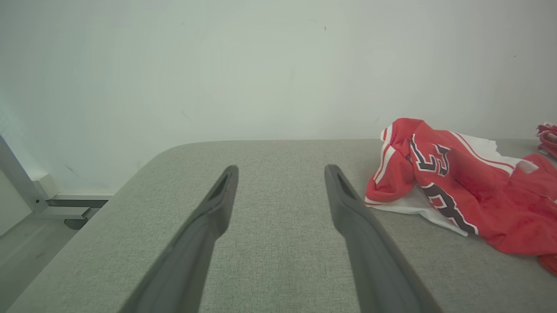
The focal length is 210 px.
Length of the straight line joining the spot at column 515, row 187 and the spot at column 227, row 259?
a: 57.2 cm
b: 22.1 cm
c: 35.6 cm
c: 35.6 cm
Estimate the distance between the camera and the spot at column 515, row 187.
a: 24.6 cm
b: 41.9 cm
a: 24.6 cm
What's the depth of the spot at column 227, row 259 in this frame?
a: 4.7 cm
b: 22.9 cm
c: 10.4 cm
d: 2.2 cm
b: 22.9 cm
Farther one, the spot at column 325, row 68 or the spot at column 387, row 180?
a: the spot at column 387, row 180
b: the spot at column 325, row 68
b: the spot at column 325, row 68
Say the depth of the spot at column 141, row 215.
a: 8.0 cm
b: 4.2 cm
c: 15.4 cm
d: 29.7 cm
d: 29.7 cm
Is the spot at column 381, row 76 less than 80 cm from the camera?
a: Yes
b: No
a: Yes
